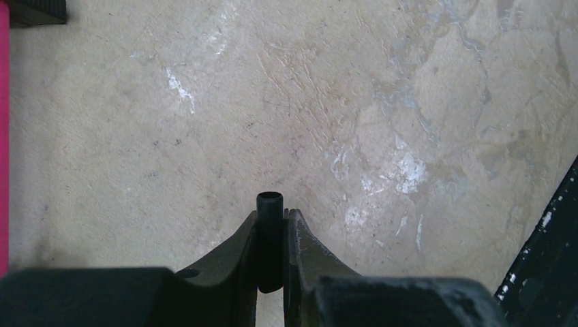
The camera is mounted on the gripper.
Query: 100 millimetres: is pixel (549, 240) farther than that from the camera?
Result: yep
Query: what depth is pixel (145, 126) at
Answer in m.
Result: 0.169 metres
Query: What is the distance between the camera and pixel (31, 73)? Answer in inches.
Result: 6.5 inches
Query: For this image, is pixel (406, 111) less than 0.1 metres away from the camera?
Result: nope
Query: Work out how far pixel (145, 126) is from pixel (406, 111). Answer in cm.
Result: 15.6 centimetres
